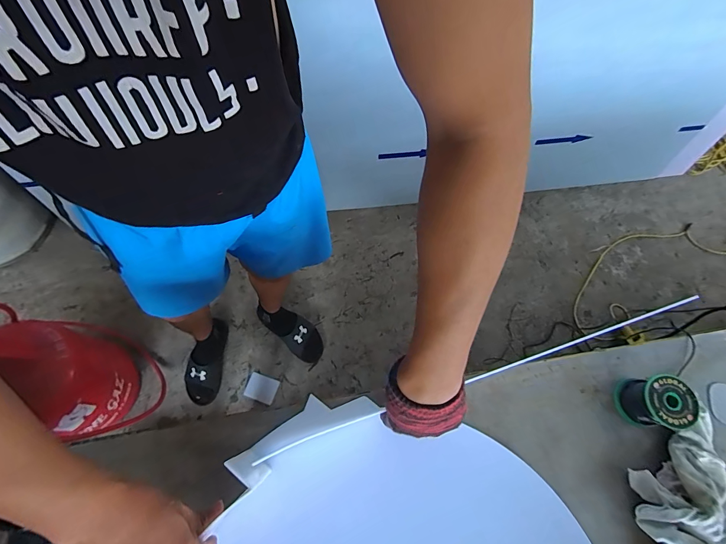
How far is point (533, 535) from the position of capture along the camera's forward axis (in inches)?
19.97

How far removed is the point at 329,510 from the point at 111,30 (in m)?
0.627

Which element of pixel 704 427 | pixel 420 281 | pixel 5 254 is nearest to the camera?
pixel 420 281

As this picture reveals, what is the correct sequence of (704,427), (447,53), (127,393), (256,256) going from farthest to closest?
(127,393), (256,256), (704,427), (447,53)

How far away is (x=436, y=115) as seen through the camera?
26.5 centimetres

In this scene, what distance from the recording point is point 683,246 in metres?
1.539

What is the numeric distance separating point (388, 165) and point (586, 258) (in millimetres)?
901

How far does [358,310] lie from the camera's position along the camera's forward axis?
1366 millimetres

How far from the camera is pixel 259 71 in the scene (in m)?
0.271

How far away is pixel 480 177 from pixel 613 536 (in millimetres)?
543

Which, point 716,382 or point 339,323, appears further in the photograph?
point 339,323

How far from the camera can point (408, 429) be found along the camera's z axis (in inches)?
15.81

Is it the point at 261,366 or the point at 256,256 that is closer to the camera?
the point at 256,256

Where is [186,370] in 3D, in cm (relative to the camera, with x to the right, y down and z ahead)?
(-59.5, 33.2, 122.3)

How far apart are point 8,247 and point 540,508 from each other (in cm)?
171.8

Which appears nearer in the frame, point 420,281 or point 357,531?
point 420,281

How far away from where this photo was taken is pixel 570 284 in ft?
4.688

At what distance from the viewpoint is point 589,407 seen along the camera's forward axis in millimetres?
553

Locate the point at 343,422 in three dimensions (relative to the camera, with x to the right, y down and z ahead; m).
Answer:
(-0.028, 0.212, 0.511)

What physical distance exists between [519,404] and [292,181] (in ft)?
1.591

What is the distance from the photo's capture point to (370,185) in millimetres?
1389

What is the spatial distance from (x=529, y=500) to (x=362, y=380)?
79.4 cm

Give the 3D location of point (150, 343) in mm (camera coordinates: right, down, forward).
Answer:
(-754, 255, 1287)
